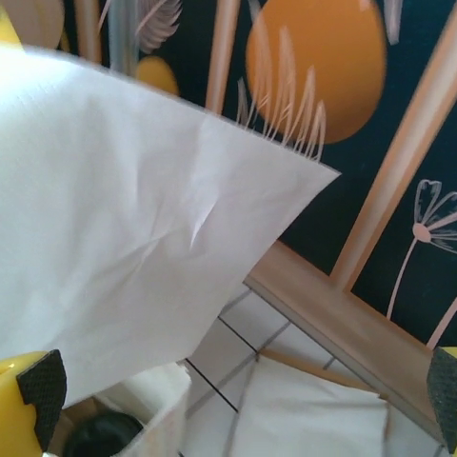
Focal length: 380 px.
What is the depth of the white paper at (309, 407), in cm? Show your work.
Physical size: about 21.1 cm
Opposite edges: (242, 407), (387, 407)
Size in pixels = 387 - 242 = 145 px
Distance from the camera = focal length * physical size / size in pixels = 380 * 21.1 / 145 = 55.3 cm
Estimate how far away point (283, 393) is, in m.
0.548
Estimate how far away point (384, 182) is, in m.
0.524
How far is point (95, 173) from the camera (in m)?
0.163
